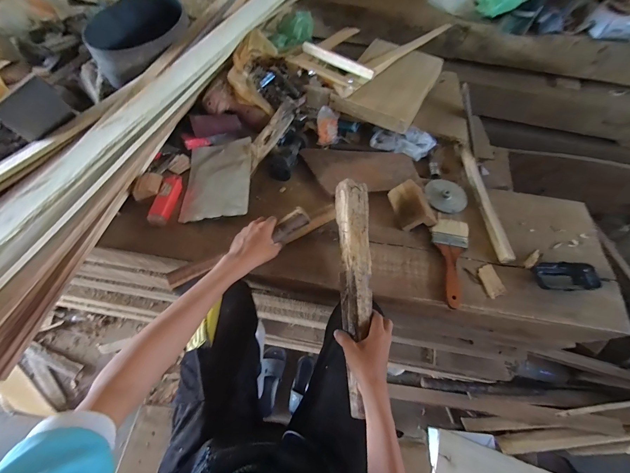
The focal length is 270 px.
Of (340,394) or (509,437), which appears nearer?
(340,394)

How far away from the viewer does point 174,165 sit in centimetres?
62.0

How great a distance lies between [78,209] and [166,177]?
0.165 metres

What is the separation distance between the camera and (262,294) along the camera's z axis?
2.034ft

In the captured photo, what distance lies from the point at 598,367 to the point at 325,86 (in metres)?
1.143

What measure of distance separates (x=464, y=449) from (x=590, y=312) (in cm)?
61.2

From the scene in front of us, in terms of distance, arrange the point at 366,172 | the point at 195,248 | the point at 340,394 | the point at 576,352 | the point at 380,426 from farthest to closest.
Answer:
the point at 576,352 → the point at 366,172 → the point at 195,248 → the point at 340,394 → the point at 380,426

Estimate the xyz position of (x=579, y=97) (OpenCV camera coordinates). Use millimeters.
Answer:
(857, -449, 887)

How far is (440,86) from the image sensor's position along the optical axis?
2.374 ft

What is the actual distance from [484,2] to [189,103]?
76.6cm

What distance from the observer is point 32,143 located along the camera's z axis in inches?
21.62

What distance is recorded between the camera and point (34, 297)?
0.452 meters

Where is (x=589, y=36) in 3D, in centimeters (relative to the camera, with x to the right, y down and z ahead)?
(78.4, -57.1, 78.3)

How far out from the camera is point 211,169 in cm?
59.8

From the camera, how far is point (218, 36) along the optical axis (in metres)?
0.613

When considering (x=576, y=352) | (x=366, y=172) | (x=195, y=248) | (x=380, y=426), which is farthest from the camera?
(x=576, y=352)

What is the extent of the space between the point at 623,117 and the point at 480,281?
2.937ft

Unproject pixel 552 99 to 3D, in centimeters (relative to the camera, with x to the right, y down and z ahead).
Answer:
(79.1, -45.6, 91.2)

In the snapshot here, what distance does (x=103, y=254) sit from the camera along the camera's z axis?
532 millimetres

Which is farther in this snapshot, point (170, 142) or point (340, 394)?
point (170, 142)

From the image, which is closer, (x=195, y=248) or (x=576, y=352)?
(x=195, y=248)

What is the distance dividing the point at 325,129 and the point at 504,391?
0.989 meters

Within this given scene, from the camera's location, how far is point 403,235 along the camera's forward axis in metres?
0.554
